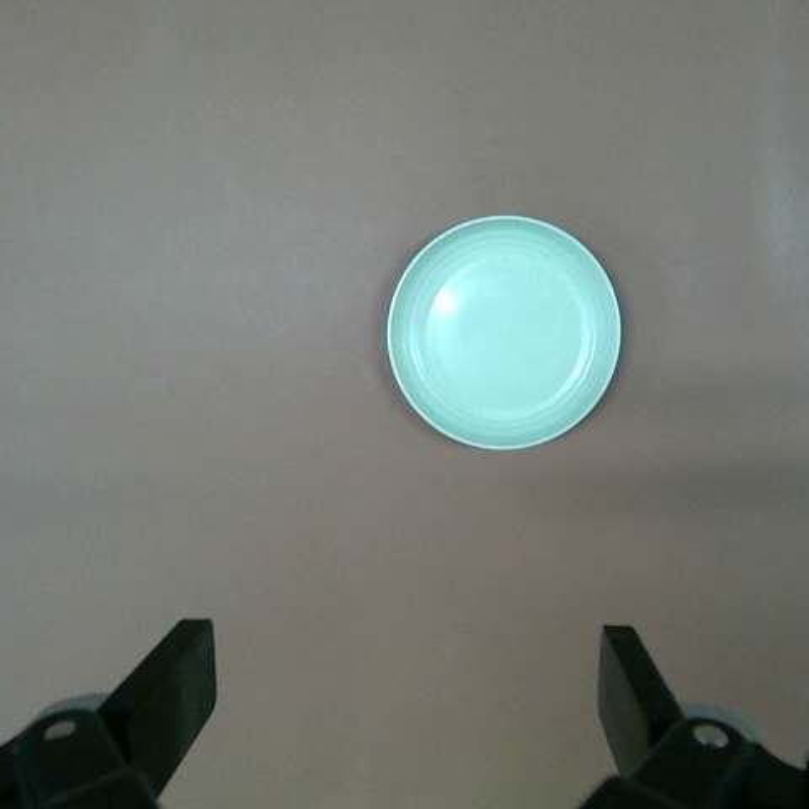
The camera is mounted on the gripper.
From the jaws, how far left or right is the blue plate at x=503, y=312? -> 0.056 m to the right
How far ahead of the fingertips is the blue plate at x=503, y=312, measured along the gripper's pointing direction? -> approx. 0.426 m
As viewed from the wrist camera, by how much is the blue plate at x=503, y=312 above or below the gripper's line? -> 0.113 m up
